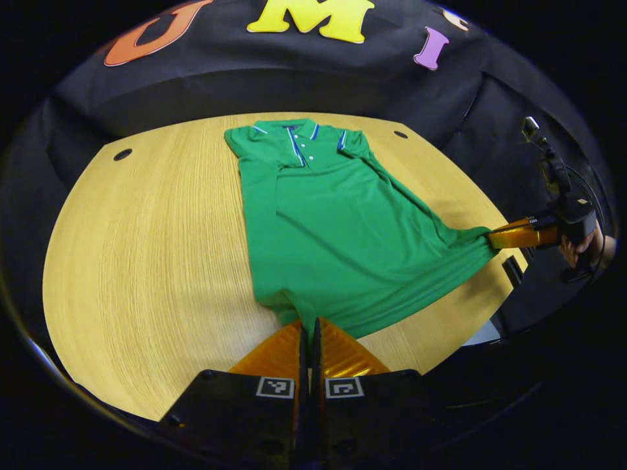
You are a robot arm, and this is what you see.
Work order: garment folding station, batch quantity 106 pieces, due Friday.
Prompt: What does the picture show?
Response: Two grippers hold the lower corners of a green polo shirt laid on a light wooden table, with colourful letters on a dark backdrop behind it.

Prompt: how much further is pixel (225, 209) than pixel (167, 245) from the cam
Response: Subtracting the depth of pixel (167, 245) from that of pixel (225, 209) gives 0.050 m.

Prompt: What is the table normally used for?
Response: Putting things on

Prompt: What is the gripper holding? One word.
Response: Shirt

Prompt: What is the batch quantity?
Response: The batch quantity is 106 pieces.

